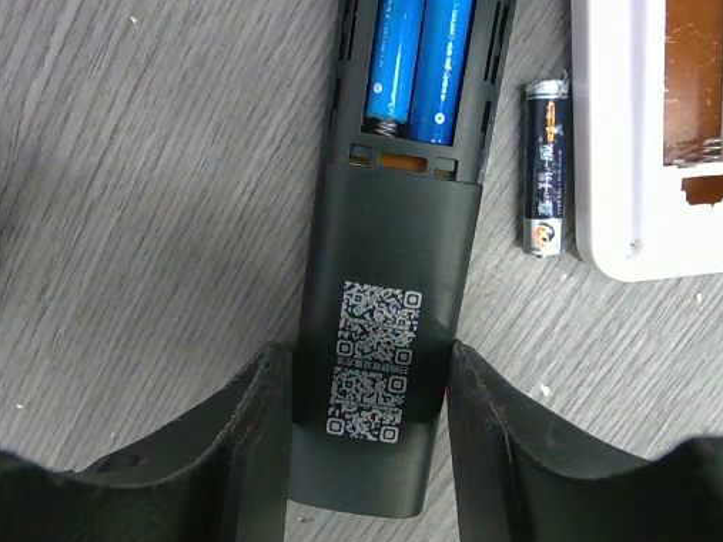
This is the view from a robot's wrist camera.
depth from camera for the surface at column 237, row 233
Measure in centimetres.
That's 14.5 cm.
Which has the lower depth value, the surface at column 113, row 29 or the surface at column 181, row 405?
The surface at column 113, row 29.
Taking depth into account, what's the distance between the surface at column 237, row 233 and the surface at column 377, row 211? Measure in centimetres.
roughly 4.0 cm
Please tell me the depth of the surface at column 320, row 60 as seen from the camera. Measure in centimetres.
13.6 cm.
Checking: how far is the surface at column 377, row 211 from my camera right now? Measure in centimetres.
It's roughly 12.8 cm from the lens.
